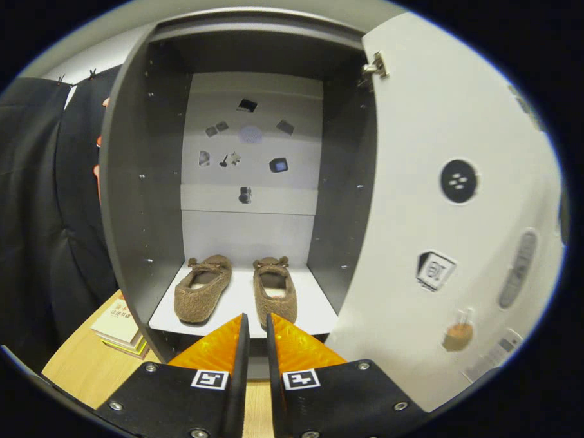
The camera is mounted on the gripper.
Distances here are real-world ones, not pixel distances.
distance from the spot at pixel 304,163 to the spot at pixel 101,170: 17.2 in.
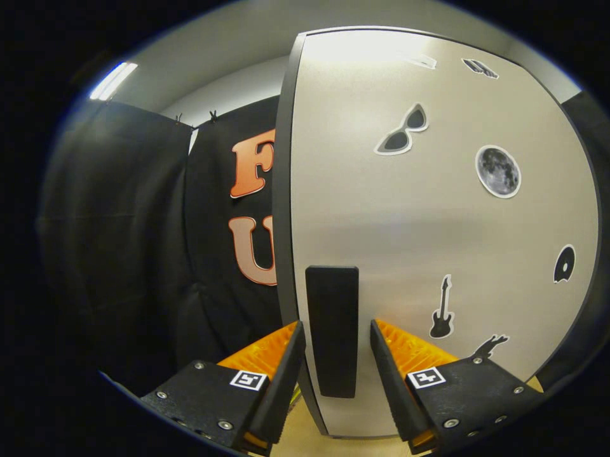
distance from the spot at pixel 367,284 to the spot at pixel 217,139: 39.7 in.
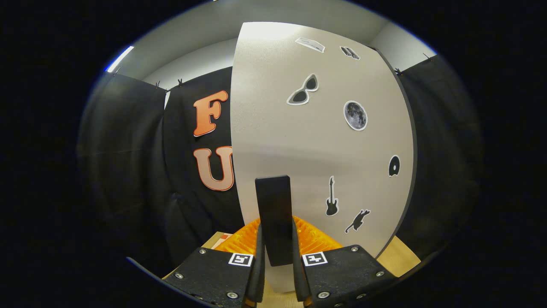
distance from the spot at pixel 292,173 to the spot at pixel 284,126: 2.6 in.
